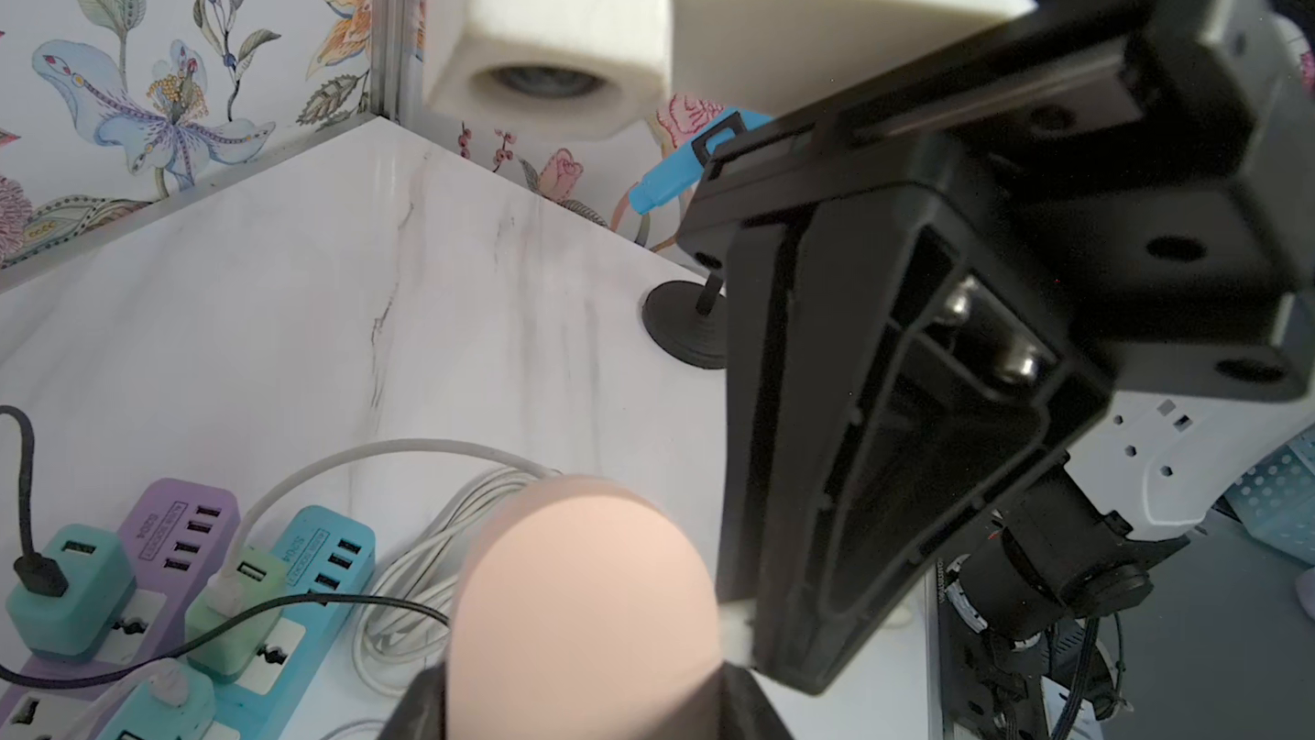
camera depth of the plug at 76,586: 26.4 cm
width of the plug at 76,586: 4.8 cm
